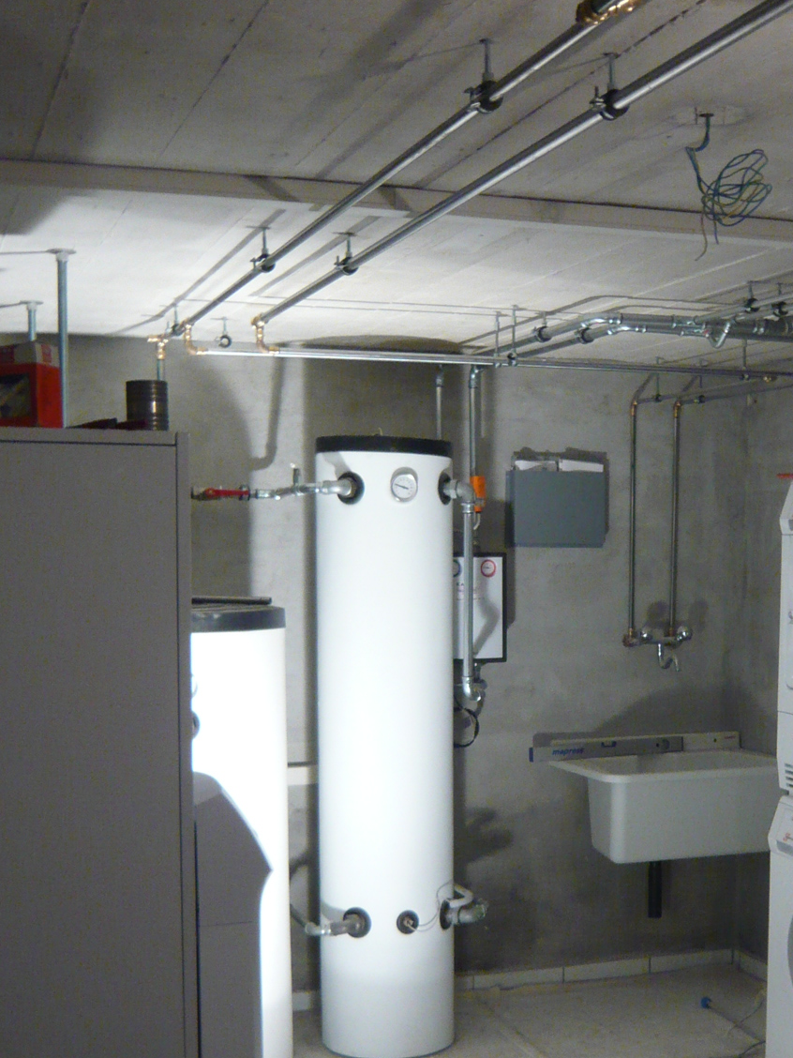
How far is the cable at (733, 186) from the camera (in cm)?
221.8
